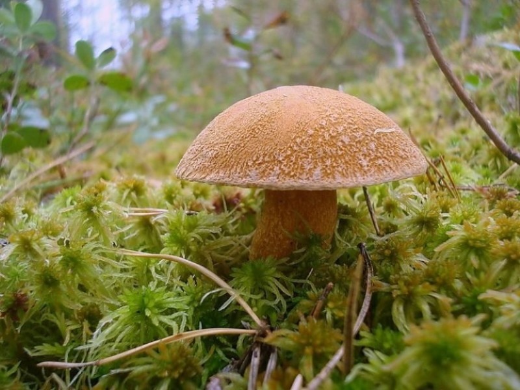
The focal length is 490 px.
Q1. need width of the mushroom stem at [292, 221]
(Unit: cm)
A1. 2.5 centimeters

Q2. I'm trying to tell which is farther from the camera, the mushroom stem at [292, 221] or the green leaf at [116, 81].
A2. The green leaf

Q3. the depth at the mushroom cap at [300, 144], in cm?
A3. 14.2 centimeters

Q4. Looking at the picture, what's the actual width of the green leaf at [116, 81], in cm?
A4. 1.1 centimeters

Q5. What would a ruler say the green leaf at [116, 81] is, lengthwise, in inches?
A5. 0.8 inches

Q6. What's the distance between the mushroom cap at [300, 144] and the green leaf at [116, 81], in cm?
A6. 17.2 centimeters

